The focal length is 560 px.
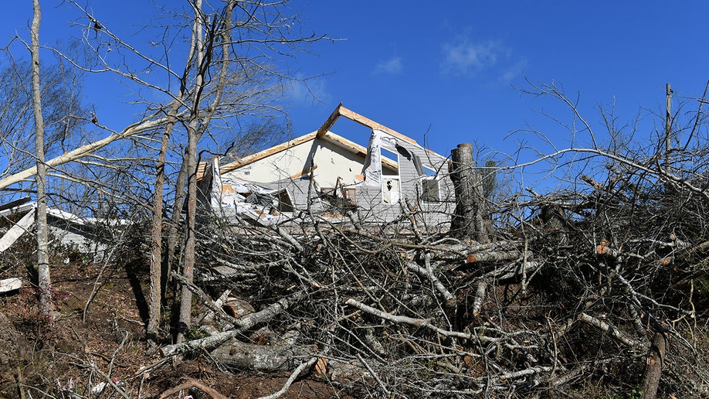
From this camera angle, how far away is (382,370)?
5.42 metres

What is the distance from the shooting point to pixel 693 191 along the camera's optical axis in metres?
5.95

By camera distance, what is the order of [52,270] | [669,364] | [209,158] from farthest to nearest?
[209,158]
[52,270]
[669,364]

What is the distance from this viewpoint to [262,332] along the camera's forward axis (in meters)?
6.53

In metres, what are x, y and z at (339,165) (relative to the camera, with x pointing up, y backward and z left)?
(1.02, -17.02, 0.46)

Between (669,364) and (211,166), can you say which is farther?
(211,166)

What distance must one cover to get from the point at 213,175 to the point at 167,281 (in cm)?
444

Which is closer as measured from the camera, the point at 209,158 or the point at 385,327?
the point at 385,327

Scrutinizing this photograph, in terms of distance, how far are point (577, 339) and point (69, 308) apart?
20.5ft

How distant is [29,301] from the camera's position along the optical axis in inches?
280

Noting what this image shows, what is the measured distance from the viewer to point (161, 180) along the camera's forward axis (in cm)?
718

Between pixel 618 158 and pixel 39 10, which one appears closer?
pixel 618 158

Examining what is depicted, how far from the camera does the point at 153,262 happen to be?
22.1 feet

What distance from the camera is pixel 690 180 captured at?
6578mm

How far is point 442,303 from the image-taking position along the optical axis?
654 centimetres

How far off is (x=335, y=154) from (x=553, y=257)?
35.5 feet

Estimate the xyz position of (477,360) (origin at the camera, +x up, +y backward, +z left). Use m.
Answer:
(-1.67, -5.84, -1.28)

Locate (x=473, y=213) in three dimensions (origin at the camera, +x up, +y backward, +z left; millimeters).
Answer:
(-177, -7363, -1562)

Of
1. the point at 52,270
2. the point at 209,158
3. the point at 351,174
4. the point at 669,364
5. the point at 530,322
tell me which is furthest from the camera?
the point at 351,174

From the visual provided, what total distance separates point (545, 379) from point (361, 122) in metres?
9.86

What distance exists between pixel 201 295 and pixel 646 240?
5.14 m

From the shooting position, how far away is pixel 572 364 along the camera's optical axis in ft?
19.9

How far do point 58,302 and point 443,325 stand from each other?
4.80m
